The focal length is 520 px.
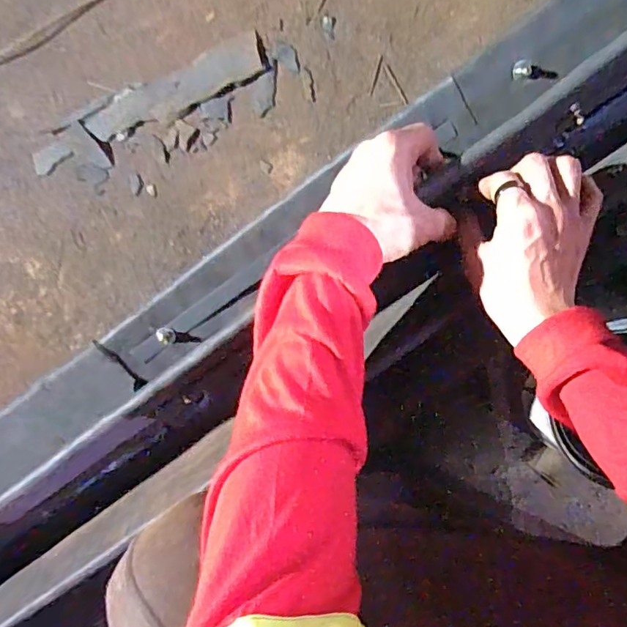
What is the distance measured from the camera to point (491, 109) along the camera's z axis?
0.428 m

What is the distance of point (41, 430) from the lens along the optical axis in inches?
20.37

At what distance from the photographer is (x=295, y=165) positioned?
775 mm

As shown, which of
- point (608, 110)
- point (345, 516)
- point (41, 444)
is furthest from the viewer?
point (41, 444)

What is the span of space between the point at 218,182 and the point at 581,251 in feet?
1.882

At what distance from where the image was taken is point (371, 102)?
747 mm

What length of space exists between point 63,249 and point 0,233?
0.104m

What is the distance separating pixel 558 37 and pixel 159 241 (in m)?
0.598

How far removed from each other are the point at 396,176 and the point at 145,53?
64.4 centimetres

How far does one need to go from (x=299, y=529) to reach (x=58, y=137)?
31.71 inches

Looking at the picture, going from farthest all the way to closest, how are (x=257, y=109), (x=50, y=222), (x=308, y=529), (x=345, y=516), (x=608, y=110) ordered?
(x=50, y=222) > (x=257, y=109) > (x=608, y=110) > (x=345, y=516) > (x=308, y=529)

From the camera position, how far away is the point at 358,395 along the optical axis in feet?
1.040

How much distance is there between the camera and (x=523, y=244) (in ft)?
1.046

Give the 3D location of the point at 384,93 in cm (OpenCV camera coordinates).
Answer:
(10.8, -30.3, 74.3)

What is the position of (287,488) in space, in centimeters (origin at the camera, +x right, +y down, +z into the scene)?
(-1.0, 9.0, 26.0)

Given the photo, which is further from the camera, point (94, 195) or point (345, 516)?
point (94, 195)

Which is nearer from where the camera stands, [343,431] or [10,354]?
[343,431]

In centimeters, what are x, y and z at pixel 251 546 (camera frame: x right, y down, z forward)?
(-2.7, 11.1, 24.4)

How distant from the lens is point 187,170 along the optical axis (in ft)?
2.684

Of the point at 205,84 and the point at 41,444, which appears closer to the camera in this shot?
the point at 41,444

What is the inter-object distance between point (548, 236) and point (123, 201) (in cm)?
68.6

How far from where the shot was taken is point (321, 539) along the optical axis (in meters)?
0.263

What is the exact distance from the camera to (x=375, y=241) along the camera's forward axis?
0.333 meters
